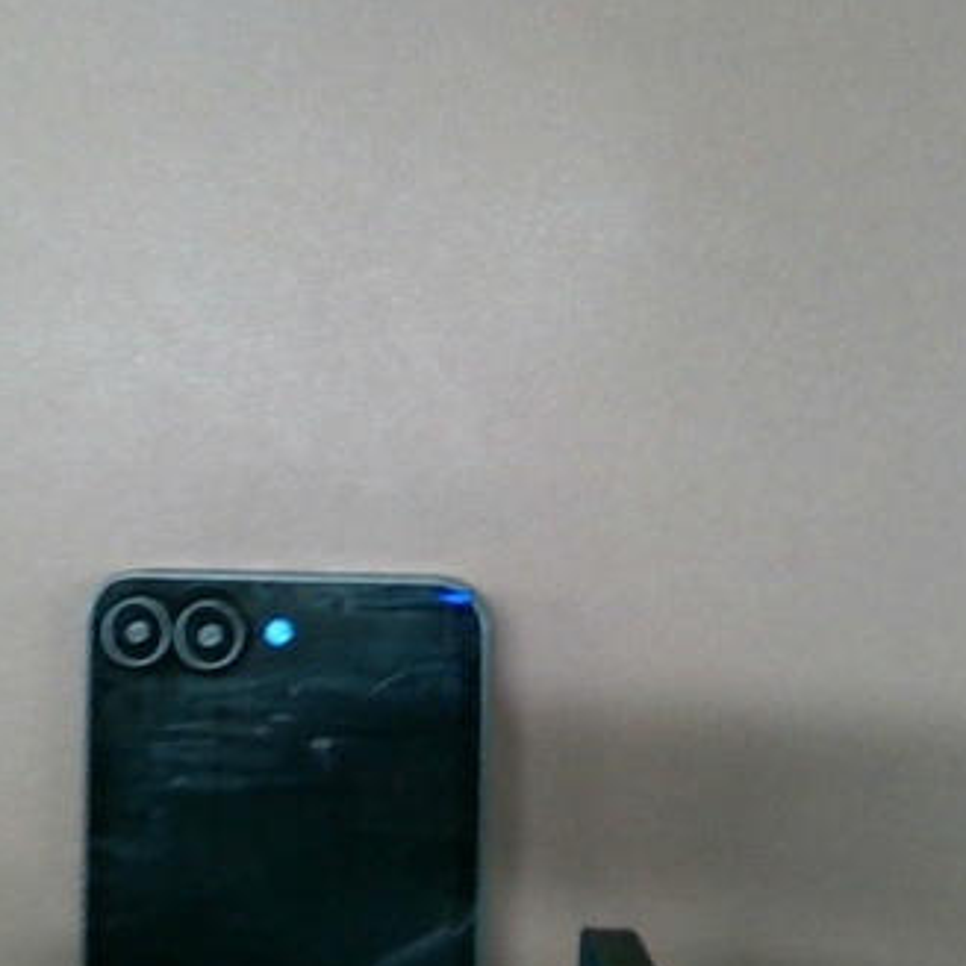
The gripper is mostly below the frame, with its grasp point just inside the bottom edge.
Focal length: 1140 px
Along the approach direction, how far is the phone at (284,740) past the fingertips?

The phone at (284,740): 4.1cm.

